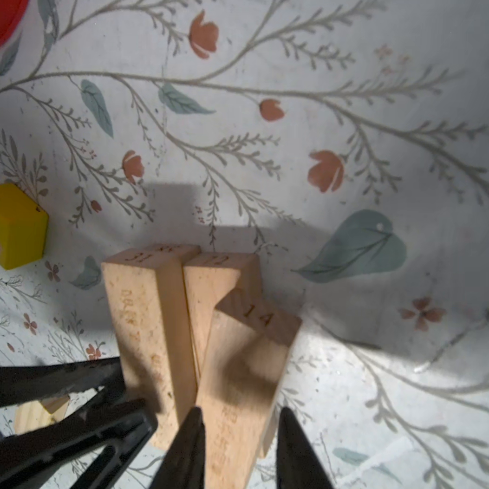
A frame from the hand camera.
- To get closer to the yellow block at (10, 221), which way should the gripper slide sideways in the camera's view, left or right?
- Left.
- A crop window starts centred on the image; to move it farther from the yellow block at (10, 221), should it slide right or left?
- Right.
